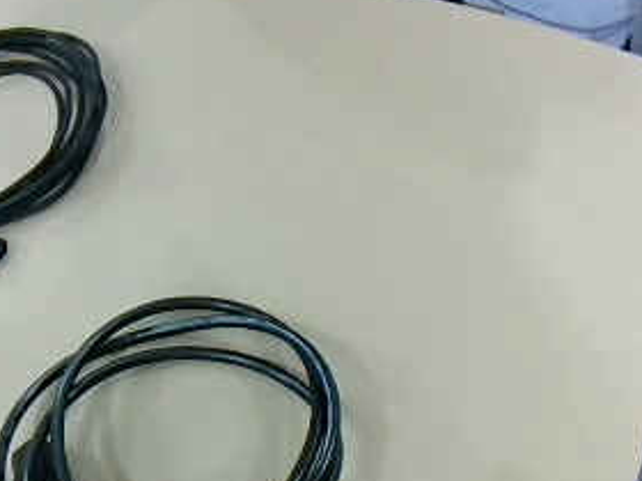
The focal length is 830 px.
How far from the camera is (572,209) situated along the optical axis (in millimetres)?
421

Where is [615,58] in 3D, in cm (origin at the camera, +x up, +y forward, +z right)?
(11.3, 46.8, 17.7)

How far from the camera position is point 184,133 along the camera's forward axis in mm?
464

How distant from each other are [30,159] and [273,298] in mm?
178

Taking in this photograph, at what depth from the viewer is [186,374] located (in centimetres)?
39.3

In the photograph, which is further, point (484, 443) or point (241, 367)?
point (241, 367)

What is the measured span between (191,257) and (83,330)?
0.221 ft

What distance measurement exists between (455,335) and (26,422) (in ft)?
0.711

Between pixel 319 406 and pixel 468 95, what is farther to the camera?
pixel 468 95

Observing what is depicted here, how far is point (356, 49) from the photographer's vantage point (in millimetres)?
483

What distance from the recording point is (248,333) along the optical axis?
401 millimetres

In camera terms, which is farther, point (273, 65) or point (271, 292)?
point (273, 65)

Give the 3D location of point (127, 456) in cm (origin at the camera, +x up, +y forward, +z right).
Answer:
(-10.2, 37.4, -9.2)

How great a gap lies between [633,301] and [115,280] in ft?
0.872

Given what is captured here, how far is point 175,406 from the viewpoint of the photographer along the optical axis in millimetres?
385

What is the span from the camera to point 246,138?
458mm

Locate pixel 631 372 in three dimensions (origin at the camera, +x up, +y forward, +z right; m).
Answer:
(-0.059, 0.376, 0.151)

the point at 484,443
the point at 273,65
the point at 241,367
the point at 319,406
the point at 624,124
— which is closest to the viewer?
the point at 319,406

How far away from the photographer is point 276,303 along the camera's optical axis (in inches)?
16.05

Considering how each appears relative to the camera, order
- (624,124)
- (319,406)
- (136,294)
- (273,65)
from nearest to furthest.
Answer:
(319,406) < (136,294) < (624,124) < (273,65)

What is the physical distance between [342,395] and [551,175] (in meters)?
0.165

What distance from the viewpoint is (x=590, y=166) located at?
43.3 centimetres

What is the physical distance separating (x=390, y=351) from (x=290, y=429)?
61mm
